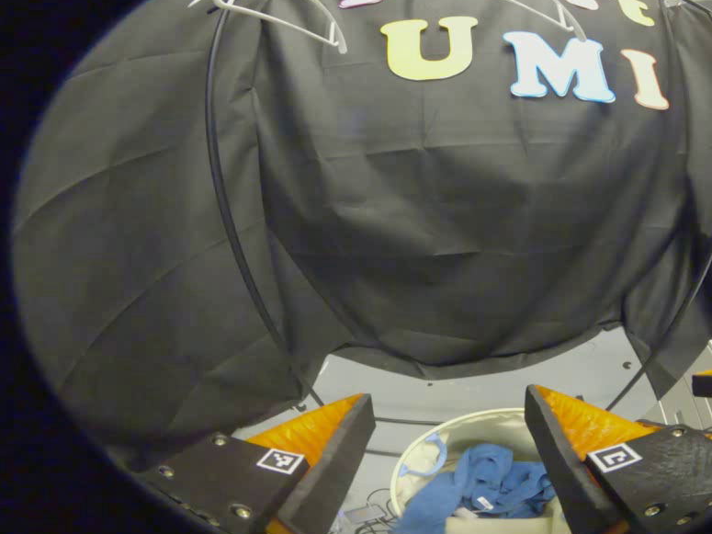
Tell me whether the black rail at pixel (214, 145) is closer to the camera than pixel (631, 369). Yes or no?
yes
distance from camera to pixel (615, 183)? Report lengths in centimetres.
64 cm
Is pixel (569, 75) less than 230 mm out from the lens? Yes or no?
no
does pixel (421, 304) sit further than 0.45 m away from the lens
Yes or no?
yes
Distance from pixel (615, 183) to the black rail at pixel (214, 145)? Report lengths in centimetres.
111 cm
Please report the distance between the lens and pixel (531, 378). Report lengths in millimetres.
879 mm
